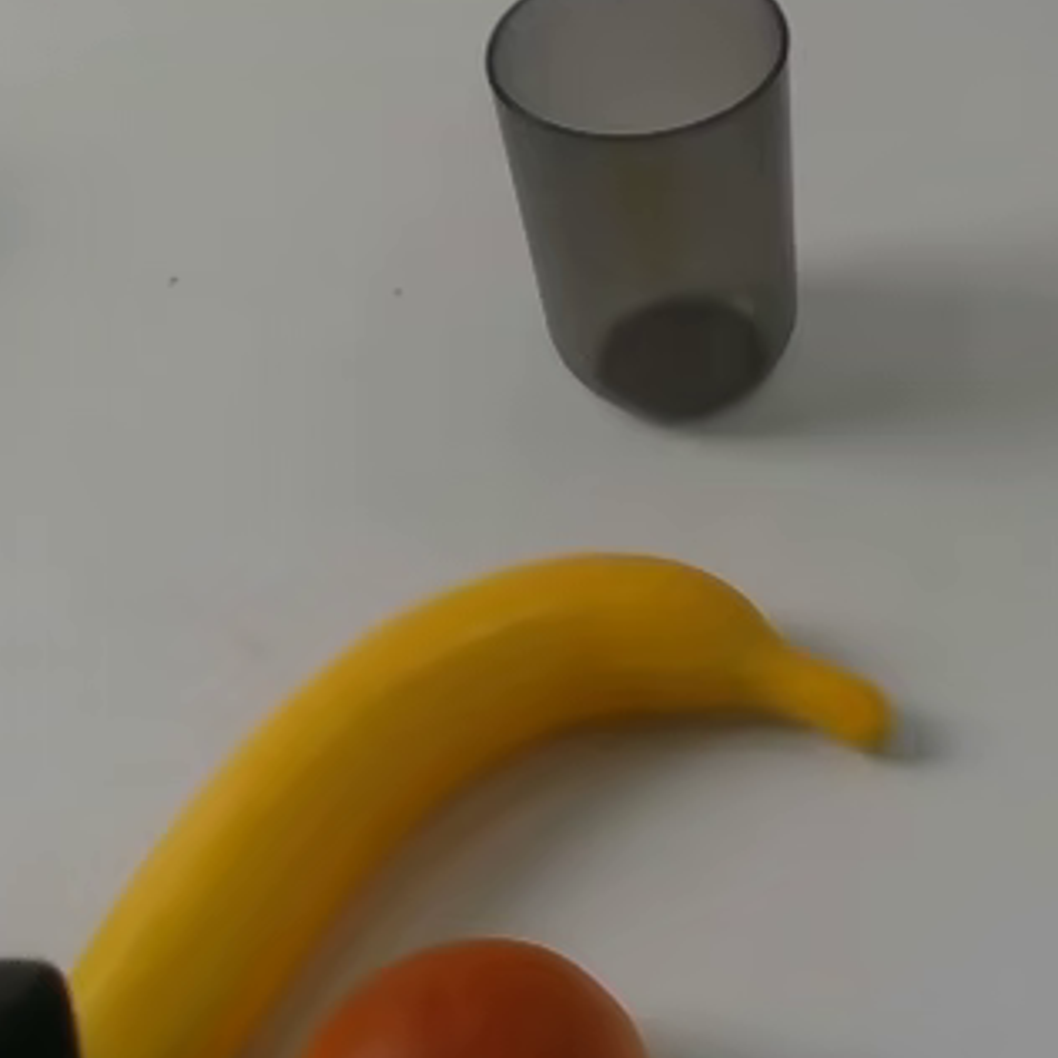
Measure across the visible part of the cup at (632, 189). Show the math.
Real size ≈ 6.1 cm
Opposite edges: (517, 193), (788, 185)
Size in pixels = √((788 − 517)² + (193 − 185)²) = 271 px
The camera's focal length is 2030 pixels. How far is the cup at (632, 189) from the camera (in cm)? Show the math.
Depth = focal length × real size ÷ size in pixels = 2030 × 6.1 ÷ 271 = 45.7 cm
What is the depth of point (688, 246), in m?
0.454
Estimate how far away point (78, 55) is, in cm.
60.1
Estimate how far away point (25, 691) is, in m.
0.452
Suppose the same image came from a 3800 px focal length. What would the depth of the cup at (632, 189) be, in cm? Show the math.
Depth = focal length × real size ÷ size in pixels = 3800 × 6.1 ÷ 271 = 85.5 cm
